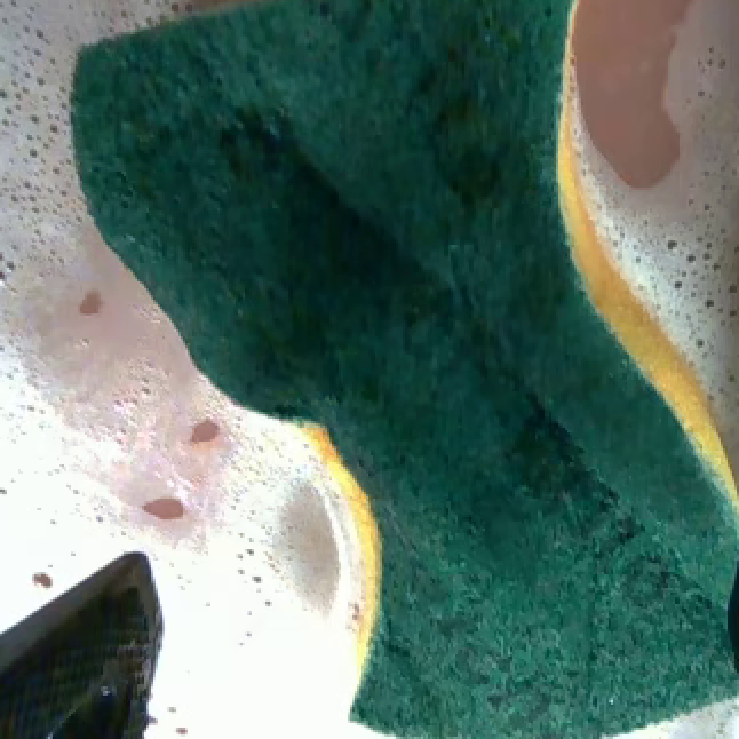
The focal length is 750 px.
wrist camera vertical offset from the gripper axis to the sponge at pixel (323, 129)
(in m) A rough figure will do. Return JSON. Count down as positive.
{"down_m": -0.05}
For the next grasp on the sponge at pixel (323, 129), shift left or shift right? Return JSON.
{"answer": "left"}
